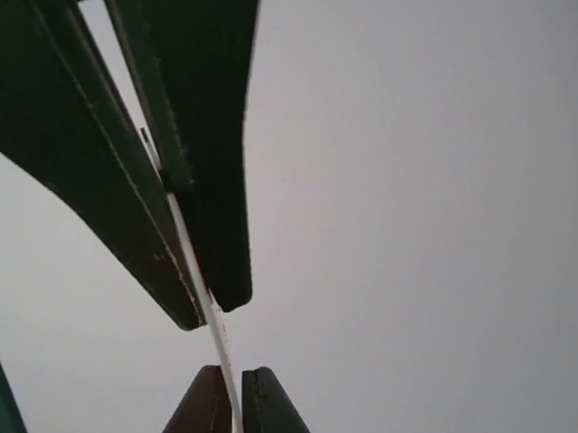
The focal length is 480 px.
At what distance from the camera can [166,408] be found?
0.648 metres

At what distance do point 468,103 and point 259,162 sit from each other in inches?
10.08

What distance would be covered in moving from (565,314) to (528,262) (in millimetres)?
80

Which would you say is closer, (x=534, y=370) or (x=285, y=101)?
(x=285, y=101)

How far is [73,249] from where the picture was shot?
0.606m

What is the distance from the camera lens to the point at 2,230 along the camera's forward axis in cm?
61.4

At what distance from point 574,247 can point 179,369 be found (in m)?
0.515

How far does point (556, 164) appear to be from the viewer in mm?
602

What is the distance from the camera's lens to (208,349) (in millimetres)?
624

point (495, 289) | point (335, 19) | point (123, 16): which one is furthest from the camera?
point (495, 289)

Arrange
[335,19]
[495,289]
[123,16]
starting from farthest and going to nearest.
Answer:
[495,289] → [335,19] → [123,16]

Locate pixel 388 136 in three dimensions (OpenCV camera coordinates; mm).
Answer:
(118, -97, 600)

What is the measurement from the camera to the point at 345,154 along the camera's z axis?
23.82 inches

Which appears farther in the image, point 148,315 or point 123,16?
point 148,315

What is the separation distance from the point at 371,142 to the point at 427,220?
0.118m

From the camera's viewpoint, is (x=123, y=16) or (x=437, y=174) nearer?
(x=123, y=16)

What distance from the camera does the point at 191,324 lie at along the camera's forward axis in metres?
0.076

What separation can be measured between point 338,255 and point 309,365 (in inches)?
6.14

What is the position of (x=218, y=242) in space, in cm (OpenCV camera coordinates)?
(-1.0, 0.4, 6.7)

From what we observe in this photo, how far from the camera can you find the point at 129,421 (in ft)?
2.149

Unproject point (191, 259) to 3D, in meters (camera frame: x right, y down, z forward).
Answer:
(-0.014, 0.006, 0.066)

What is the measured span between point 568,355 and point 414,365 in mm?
185

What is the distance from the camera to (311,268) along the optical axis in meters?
0.629
